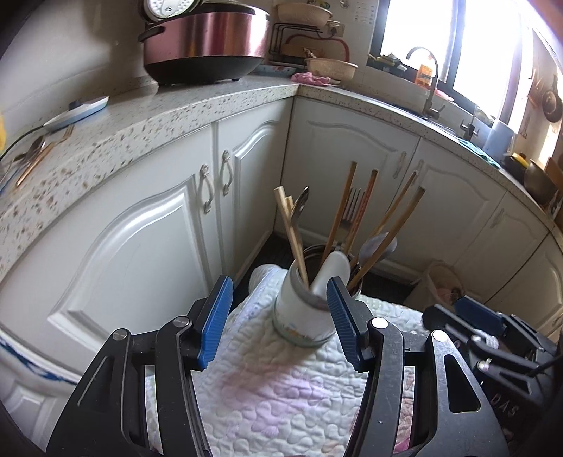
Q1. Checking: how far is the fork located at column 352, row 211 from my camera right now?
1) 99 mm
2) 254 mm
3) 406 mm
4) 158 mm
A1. 2

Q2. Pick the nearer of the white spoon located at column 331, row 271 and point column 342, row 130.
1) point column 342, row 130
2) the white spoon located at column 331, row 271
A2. 2

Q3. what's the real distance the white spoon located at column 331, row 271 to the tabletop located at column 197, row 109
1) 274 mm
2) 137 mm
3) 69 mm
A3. 1

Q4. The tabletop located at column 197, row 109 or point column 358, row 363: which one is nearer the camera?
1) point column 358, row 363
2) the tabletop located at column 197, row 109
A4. 1

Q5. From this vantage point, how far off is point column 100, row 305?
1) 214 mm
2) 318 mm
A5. 1

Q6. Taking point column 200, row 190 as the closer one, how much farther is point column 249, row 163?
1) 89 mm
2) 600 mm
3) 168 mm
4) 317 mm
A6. 3

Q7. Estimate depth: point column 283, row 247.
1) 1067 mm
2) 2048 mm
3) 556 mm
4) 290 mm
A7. 1

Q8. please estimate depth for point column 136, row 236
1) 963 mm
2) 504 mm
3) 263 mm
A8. 3

